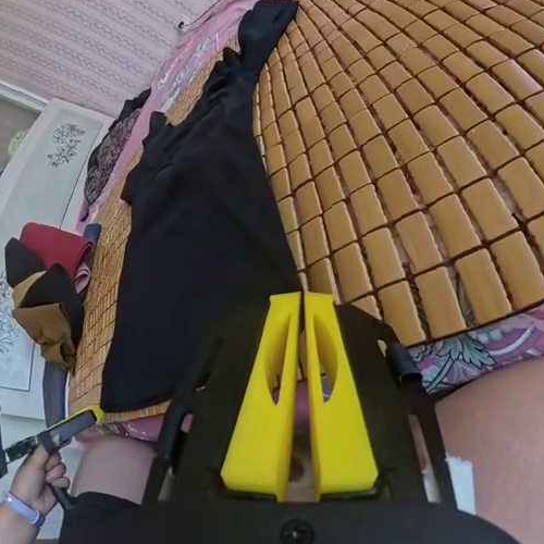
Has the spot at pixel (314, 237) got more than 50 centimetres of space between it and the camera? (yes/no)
No
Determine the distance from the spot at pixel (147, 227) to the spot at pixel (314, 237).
47.9 centimetres
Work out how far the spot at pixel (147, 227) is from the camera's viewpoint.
65.1 centimetres
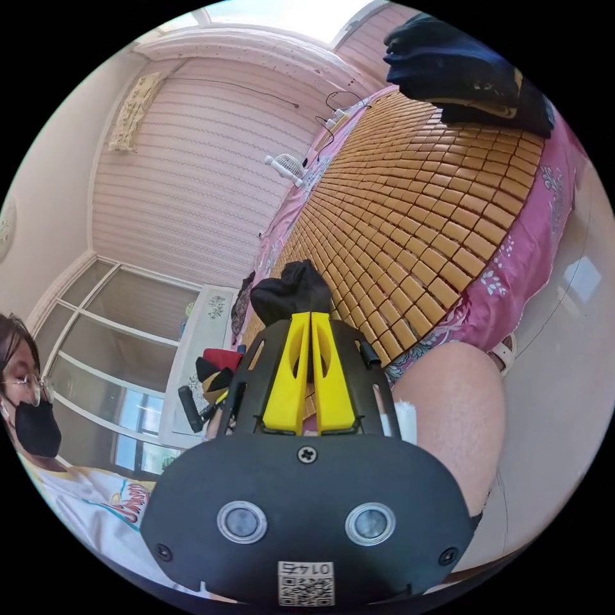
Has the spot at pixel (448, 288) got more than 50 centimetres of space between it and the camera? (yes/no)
No
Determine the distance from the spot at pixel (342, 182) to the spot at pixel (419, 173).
43.0 centimetres
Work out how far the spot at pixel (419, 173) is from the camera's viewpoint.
28.3 centimetres
